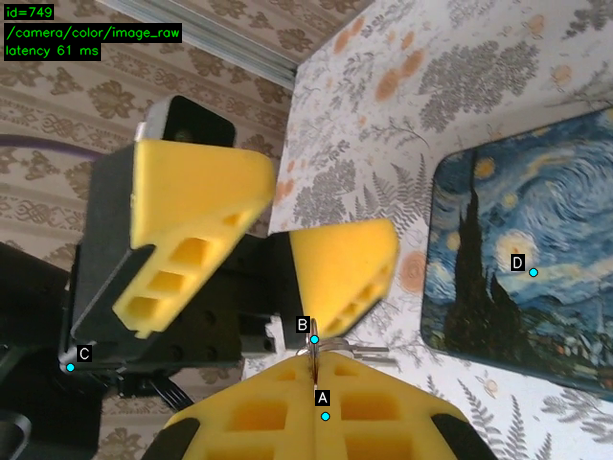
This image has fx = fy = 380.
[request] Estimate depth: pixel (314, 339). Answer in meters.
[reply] 0.093
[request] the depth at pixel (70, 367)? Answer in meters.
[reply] 0.119
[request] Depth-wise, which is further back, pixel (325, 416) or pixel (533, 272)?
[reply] pixel (533, 272)
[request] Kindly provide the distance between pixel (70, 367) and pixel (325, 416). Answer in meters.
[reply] 0.098
